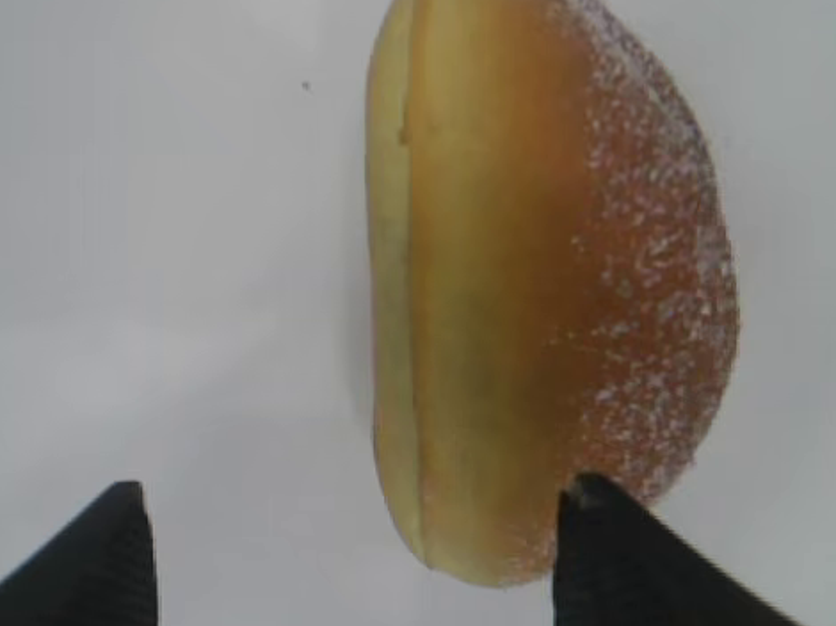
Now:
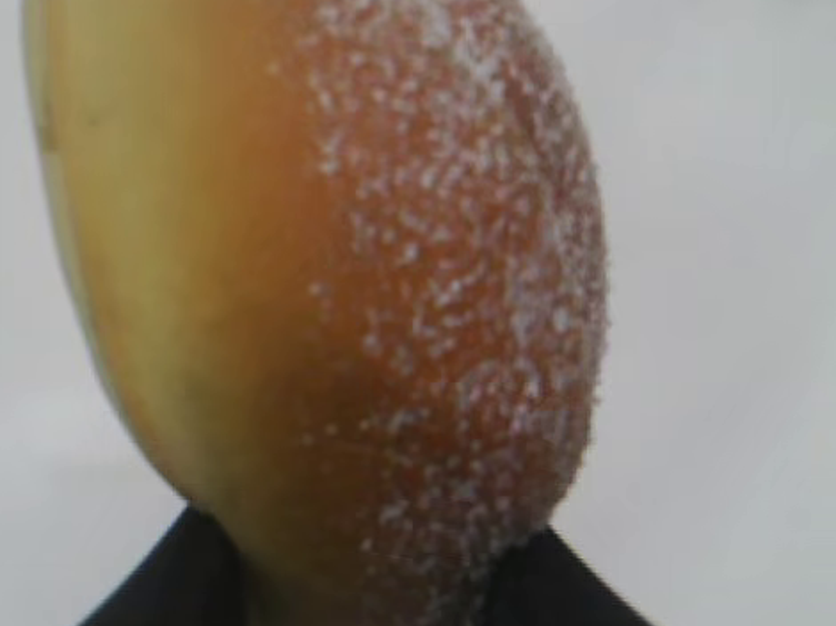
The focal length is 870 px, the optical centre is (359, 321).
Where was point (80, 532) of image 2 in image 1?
[237, 425]
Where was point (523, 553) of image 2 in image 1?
on the gripper
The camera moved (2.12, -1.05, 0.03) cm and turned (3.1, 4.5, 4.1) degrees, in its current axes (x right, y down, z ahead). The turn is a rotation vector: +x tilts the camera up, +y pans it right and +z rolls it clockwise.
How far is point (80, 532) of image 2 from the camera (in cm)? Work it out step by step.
Match in image 1: (237, 425)
Lens distortion: small
Without the rotation = (237, 425) rotated by (-3.1, -4.5, -4.1) degrees = (175, 486)
Parallax in x = 175 - 80 = 95 px
Pixels from centre = 175 - 359 = -184 px
Depth = (focal length × move right - pixels from centre × move ahead) / parallax = (870 × 2.12 - (-184) × 0.03) / 95 = (1844.4 - (-5.52)) / 95 = 1849.92 / 95 = 19.5 cm
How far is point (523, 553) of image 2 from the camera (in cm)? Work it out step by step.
Match in image 1: it moves with the camera, so can't triangulate
Depth ≈ 9.4 cm
